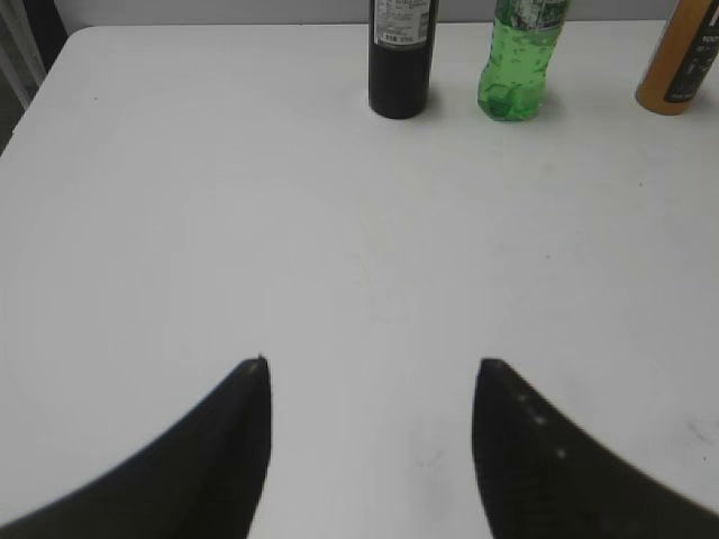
[request] Which is more close to camera, the wine bottle @ (400, 55) or the surface at (154, 498)?
[reply] The surface at (154, 498) is closest.
[request] Depth of the green bottle @ (519, 62) from the viewer, in centimetres?
[reply] 49.1 cm, roughly.
[request] Would you say the surface at (76, 500) or the surface at (410, 505) is farther from the camera?
[reply] The surface at (410, 505).
[request] How much farther away does the surface at (604, 400) sit than the surface at (537, 405), in centimetres?
[reply] My estimate is 25.3 cm.
[request] How long would a straight line from the green bottle @ (519, 62) to the surface at (76, 500) be, in centimetres?
[reply] Around 49.8 cm, point to point.
[request] What distance separates the surface at (655, 298) from the camera, in centimetres?
[reply] I'd estimate 40.1 cm.
[request] I want to know how far the surface at (604, 463) is from the camera. I need it in centimetres.
[reply] Maybe 7.9 cm.
